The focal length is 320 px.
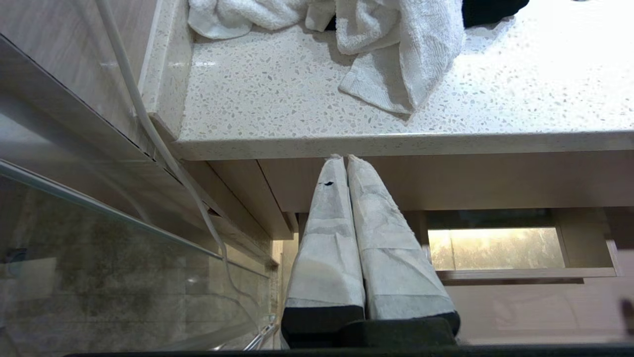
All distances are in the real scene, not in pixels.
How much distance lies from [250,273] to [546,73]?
0.616m

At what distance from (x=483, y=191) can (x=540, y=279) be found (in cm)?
41.9

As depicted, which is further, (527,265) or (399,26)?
(527,265)

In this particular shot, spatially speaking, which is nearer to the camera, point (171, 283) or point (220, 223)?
point (171, 283)

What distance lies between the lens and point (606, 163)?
0.372 meters

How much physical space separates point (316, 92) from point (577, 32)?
0.248 metres

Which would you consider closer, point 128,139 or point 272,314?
point 128,139

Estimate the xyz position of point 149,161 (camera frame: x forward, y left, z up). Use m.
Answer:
(0.237, 0.123, 0.018)

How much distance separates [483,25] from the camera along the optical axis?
0.941ft

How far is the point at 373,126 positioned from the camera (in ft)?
0.822

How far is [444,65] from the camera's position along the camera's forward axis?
0.235 meters

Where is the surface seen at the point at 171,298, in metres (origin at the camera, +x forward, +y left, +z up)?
(0.334, 0.150, -0.120)

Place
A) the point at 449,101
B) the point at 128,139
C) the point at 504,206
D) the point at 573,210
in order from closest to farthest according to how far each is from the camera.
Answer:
1. the point at 128,139
2. the point at 449,101
3. the point at 504,206
4. the point at 573,210

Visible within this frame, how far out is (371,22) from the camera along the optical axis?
23.9cm

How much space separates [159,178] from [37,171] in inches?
3.92

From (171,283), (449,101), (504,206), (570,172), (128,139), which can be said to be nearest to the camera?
(128,139)

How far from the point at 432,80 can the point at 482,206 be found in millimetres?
402

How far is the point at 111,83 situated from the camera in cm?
19.0

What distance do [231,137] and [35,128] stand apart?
11.6 centimetres

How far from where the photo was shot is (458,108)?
255 mm

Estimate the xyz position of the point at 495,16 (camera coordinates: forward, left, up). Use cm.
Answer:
(28.0, -16.5, 15.3)

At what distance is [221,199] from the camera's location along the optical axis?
0.405 metres

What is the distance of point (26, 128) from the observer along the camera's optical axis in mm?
162
